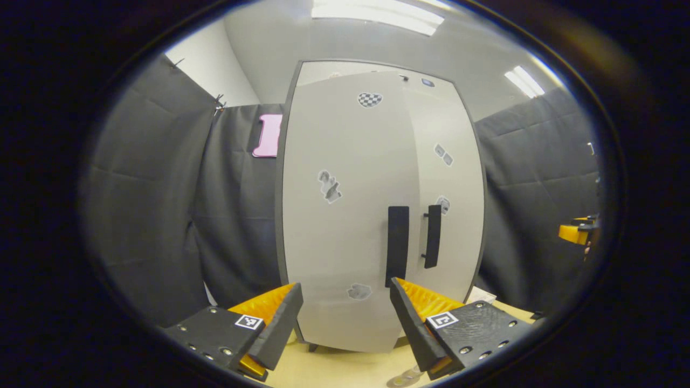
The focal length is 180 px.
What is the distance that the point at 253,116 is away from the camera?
0.874 meters

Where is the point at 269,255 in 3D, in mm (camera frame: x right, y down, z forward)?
(-363, 320, 734)

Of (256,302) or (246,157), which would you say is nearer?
(256,302)

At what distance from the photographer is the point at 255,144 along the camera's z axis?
2.766 ft

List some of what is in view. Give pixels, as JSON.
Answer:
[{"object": "dark upright handle", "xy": [397, 244]}, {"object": "cabinet", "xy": [377, 205]}]

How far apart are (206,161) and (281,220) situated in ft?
2.673

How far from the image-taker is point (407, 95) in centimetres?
37.9

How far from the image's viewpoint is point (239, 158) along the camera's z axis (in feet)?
2.614

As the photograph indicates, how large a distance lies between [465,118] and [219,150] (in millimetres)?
1164

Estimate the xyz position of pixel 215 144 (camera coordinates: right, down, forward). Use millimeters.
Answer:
(-755, -352, 763)

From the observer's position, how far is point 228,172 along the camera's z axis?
0.761 m

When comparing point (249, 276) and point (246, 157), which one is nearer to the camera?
point (249, 276)

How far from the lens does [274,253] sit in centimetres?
74.4

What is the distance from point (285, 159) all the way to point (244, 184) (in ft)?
1.970

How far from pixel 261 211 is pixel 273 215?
0.064 metres

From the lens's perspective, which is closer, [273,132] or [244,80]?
[273,132]

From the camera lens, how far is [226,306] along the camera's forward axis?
0.607m

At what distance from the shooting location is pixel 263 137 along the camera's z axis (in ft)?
2.828
